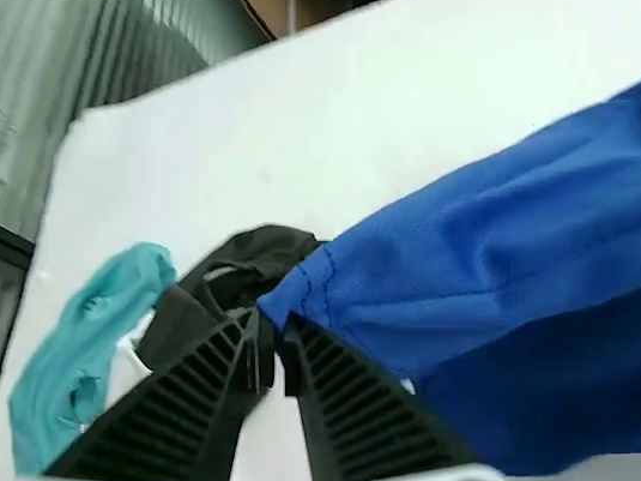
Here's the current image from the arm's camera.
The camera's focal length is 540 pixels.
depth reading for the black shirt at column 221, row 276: 15.9 in
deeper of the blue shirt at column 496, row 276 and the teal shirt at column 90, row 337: the teal shirt
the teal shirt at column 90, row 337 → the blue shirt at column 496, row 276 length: 13.5 in
